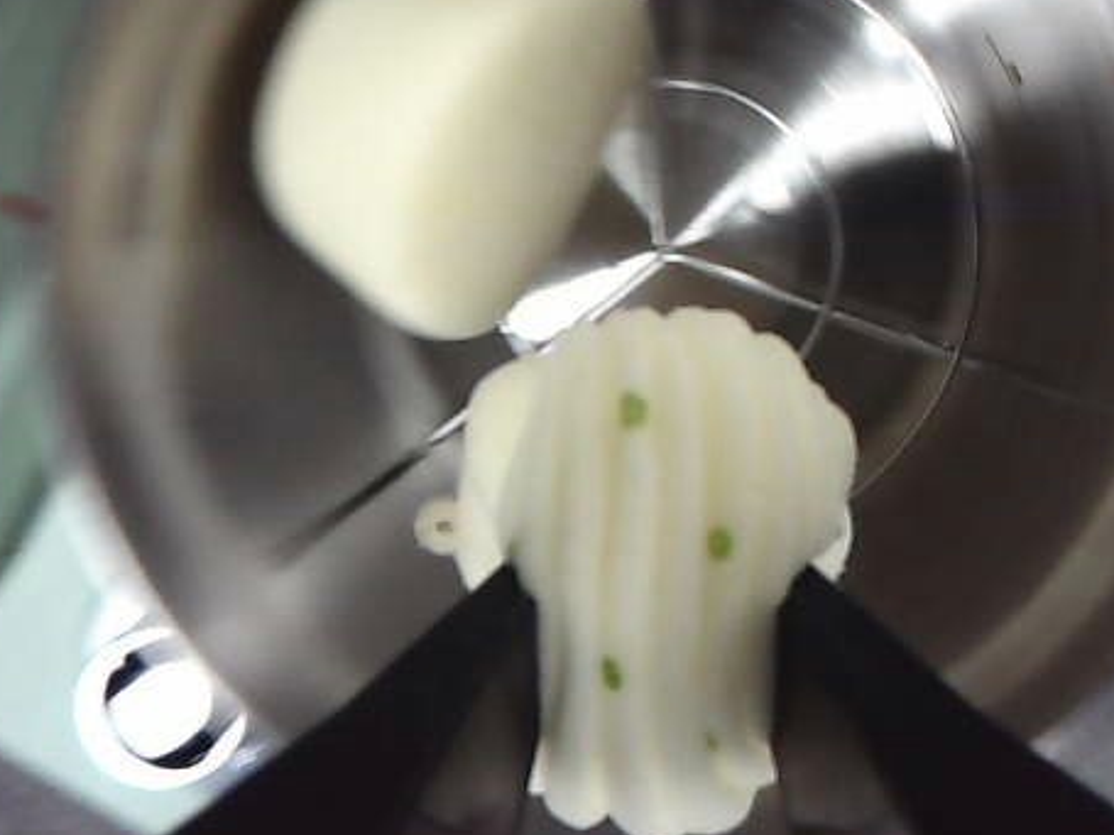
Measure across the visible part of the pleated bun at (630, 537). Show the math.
Real size ≈ 5.4 cm
Endpoints: (547, 807), (702, 309)
Apparent size = √((702 − 547)² + (807 − 309)²) = 522 px
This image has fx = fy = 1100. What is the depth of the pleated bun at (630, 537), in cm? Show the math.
Depth = focal length × real size / apparent size = 1100 × 5.4 / 522 = 11.4 cm
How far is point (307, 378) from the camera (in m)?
0.173
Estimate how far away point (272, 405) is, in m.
0.167
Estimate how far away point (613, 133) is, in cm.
17.0
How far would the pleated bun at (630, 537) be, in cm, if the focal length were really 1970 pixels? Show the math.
Depth = focal length × real size / apparent size = 1970 × 5.4 / 522 = 20.4 cm
